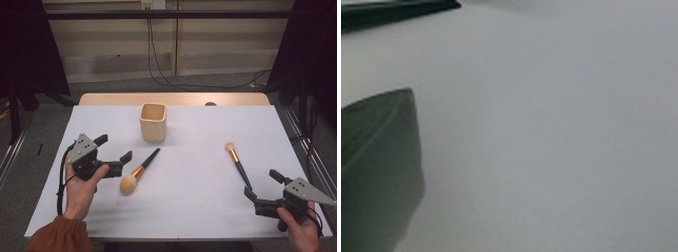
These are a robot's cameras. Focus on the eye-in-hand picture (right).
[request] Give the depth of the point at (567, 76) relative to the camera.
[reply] 29.0 cm.
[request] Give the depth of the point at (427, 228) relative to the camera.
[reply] 21.7 cm.
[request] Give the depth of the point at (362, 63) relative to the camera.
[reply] 33.9 cm.
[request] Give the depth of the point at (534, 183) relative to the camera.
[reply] 22.6 cm.
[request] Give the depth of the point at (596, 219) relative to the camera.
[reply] 20.3 cm.
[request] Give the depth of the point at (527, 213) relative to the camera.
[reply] 21.4 cm.
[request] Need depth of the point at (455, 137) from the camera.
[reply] 26.3 cm.
